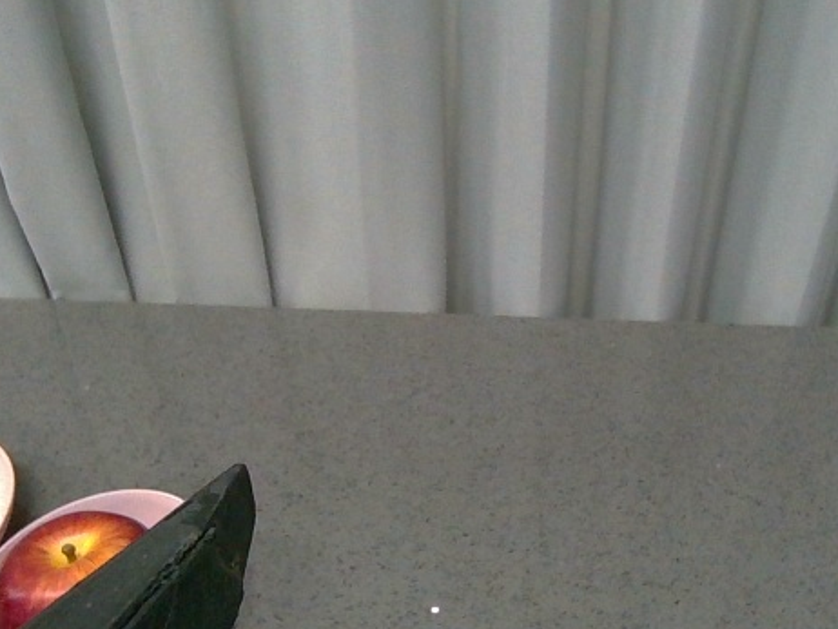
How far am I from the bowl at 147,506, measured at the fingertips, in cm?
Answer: 39.9 cm.
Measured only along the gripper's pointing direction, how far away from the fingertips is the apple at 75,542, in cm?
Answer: 19.0 cm.
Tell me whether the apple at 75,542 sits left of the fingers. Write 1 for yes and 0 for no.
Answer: 1
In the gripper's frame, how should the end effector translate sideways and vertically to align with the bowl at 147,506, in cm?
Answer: Left: 20.6 cm, down: 24.2 cm.
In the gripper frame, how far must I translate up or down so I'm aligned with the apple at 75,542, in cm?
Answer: Down: 21.9 cm.
